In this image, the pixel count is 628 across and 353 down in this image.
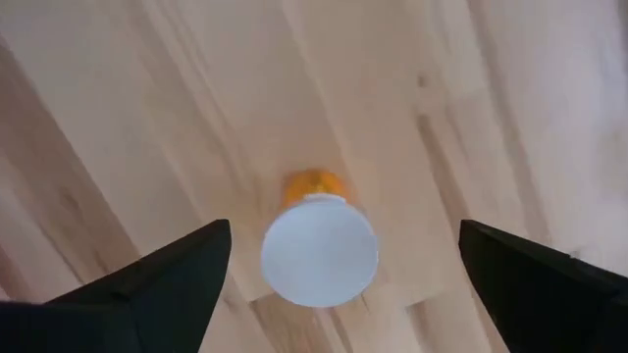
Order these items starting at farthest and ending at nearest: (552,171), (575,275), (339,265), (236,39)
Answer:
(552,171) > (236,39) > (339,265) > (575,275)

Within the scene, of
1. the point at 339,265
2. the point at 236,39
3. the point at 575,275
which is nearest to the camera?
the point at 575,275

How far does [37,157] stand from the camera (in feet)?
0.566

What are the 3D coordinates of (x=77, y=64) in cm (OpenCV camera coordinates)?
(-12.5, -5.8, 16.1)

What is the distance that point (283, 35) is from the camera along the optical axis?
16.0 centimetres

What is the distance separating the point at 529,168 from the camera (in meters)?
0.181

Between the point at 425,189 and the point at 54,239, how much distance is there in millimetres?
220

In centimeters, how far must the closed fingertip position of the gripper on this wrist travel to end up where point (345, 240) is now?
1.1

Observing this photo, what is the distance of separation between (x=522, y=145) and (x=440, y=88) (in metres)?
0.059

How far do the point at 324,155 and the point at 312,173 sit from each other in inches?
0.48

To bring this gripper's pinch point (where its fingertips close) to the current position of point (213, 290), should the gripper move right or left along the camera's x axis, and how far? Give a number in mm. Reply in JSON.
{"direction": "left", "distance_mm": 42}

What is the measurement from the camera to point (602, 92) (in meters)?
0.171

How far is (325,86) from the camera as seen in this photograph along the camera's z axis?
167 millimetres

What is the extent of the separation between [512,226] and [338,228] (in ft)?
0.436

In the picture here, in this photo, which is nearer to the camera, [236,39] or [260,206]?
[236,39]

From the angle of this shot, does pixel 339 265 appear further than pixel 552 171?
No

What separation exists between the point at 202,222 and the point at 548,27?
21.4 cm

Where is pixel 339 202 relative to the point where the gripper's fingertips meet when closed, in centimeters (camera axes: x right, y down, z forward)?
(-0.3, -0.9, 0.8)

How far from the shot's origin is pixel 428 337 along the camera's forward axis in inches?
8.26

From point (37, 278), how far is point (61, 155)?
0.082m

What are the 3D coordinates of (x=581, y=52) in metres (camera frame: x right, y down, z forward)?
(0.138, -0.066, 0.166)

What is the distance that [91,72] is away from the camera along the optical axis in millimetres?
162

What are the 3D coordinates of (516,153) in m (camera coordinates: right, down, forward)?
(0.112, -0.014, 0.179)

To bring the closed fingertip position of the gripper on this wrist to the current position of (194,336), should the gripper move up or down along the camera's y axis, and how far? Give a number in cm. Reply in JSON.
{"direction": "down", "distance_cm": 2.3}

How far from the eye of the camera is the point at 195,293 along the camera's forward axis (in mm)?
82

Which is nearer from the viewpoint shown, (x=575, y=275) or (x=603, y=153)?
(x=575, y=275)

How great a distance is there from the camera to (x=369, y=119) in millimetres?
172
